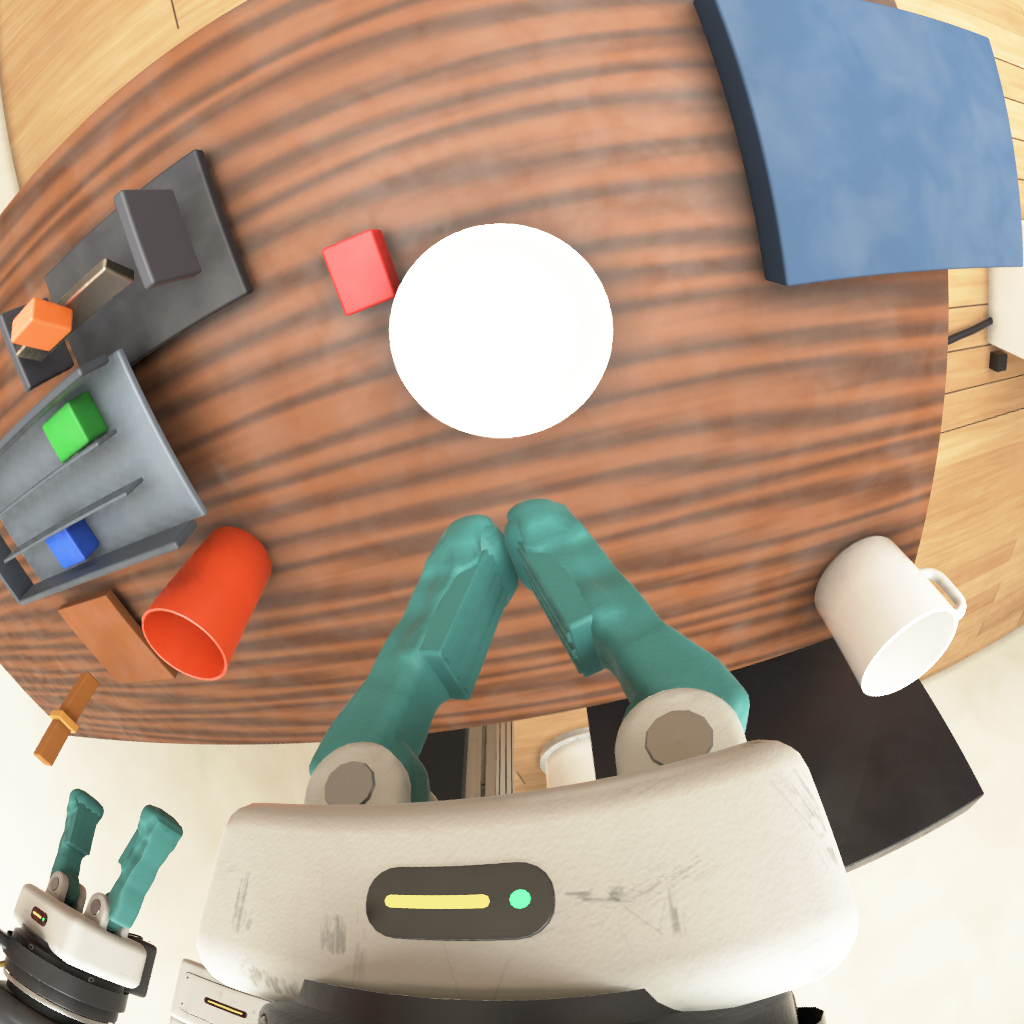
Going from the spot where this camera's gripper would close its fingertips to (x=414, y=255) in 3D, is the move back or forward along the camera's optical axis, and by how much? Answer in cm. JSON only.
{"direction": "forward", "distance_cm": 11.7}

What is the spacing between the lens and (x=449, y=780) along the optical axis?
71.3 cm

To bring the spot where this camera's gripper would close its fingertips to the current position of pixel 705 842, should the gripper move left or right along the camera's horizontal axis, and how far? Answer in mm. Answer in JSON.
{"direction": "right", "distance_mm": 17}

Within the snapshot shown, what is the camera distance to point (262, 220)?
0.729 ft

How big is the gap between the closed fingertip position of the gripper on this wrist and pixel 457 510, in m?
0.208

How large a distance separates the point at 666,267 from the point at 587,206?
56 millimetres

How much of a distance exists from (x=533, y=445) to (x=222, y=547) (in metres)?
0.231

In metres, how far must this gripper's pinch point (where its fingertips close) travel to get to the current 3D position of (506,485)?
0.196

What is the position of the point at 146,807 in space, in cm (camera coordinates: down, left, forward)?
(14.7, 18.2, 16.5)

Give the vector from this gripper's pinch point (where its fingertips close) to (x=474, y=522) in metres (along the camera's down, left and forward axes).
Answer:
(-0.005, 0.008, -0.012)

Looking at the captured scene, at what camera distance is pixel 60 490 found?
0.257 meters

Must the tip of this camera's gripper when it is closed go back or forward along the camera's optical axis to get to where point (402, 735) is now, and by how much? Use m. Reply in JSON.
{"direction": "back", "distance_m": 0.043}

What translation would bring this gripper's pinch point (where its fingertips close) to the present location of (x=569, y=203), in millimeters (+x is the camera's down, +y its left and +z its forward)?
(-172, -31, 103)

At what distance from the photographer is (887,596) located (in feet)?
0.951

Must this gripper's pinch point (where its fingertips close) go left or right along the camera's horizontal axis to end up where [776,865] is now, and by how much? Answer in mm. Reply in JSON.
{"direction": "right", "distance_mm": 23}

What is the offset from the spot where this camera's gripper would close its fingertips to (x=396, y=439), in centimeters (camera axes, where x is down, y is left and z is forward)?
(-5.3, 7.2, 17.6)

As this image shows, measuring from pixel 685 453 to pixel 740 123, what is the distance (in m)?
0.210

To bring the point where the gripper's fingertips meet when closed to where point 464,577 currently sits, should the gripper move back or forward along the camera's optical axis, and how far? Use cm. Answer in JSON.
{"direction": "back", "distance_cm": 2.0}

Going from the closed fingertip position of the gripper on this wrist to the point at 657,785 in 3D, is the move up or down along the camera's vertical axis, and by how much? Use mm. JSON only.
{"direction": "down", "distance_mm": 19}

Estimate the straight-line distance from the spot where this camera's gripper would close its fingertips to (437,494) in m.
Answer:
0.205
